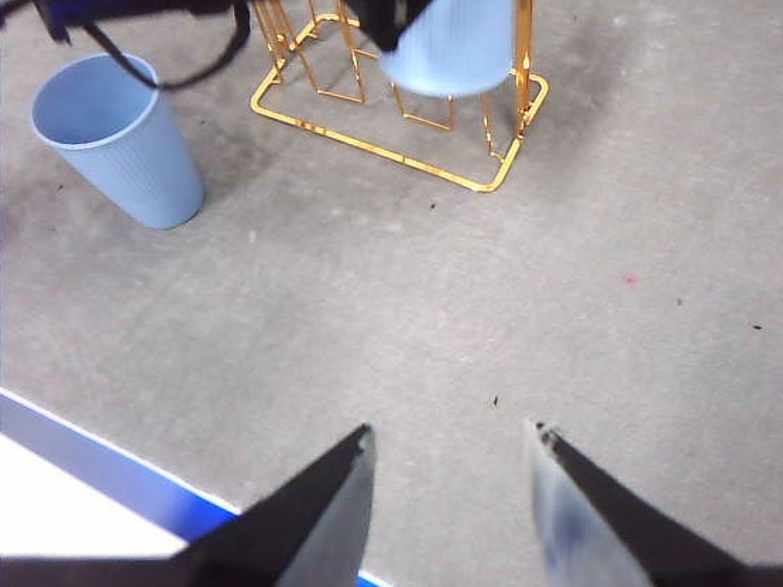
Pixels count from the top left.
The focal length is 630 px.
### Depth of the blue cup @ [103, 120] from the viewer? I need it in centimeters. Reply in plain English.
Looks like 45.3 centimetres.

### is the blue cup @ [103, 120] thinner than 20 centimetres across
Yes.

